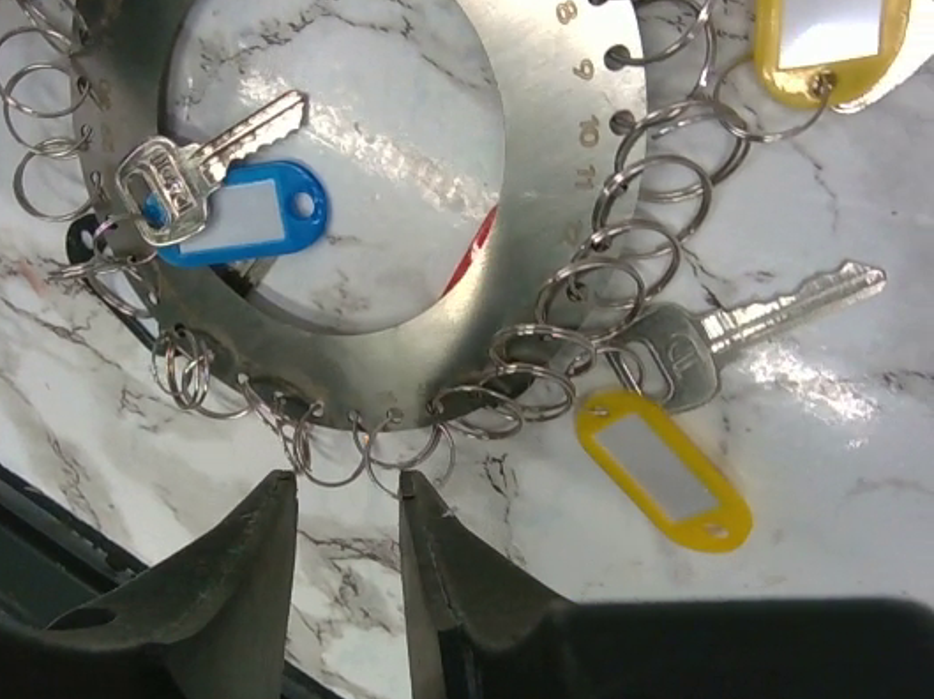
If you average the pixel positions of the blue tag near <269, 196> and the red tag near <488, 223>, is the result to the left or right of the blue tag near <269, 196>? Right
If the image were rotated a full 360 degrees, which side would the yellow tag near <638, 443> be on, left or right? Right
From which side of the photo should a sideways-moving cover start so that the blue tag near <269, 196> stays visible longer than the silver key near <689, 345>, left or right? Right
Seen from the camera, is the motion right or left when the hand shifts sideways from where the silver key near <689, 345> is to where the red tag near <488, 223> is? Left
